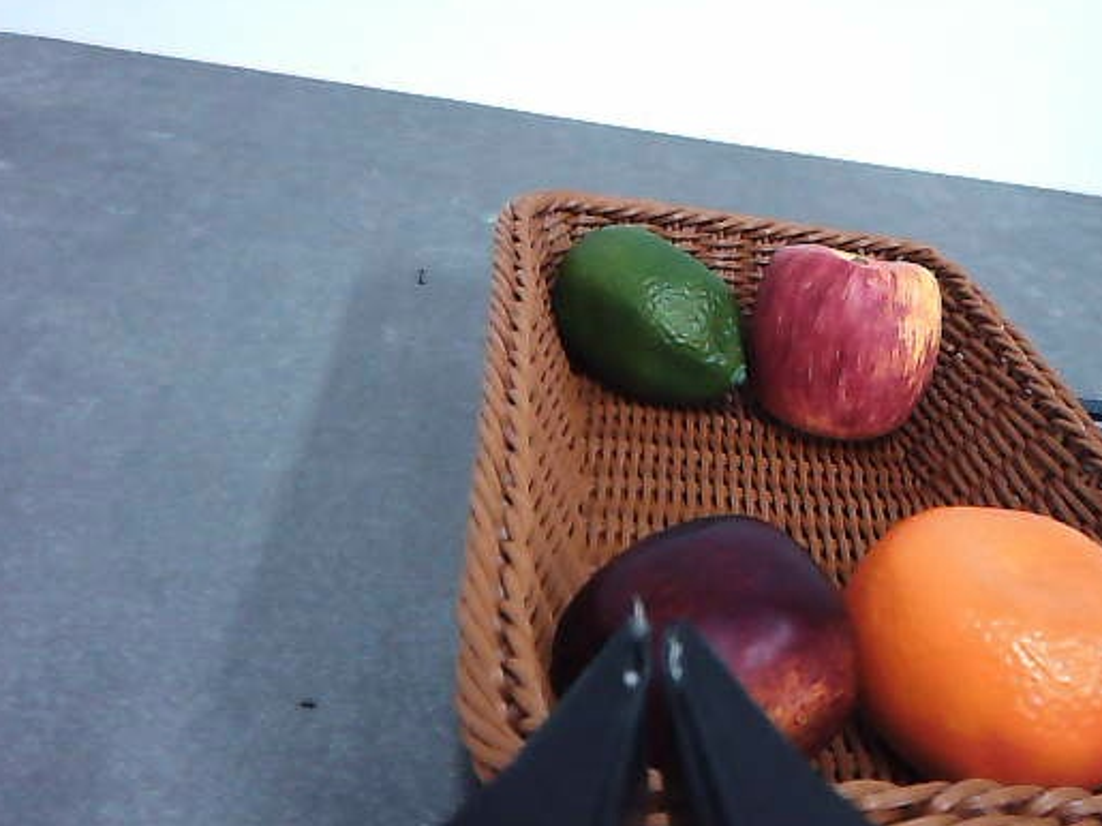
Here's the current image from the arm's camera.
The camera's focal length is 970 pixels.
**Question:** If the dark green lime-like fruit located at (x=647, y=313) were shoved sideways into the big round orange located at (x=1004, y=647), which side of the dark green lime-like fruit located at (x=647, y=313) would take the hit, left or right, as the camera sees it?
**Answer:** right

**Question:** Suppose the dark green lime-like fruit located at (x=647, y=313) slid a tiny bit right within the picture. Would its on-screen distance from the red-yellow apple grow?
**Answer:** no

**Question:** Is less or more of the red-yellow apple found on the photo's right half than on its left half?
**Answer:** more

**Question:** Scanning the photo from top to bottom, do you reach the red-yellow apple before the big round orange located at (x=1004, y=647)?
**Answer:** yes

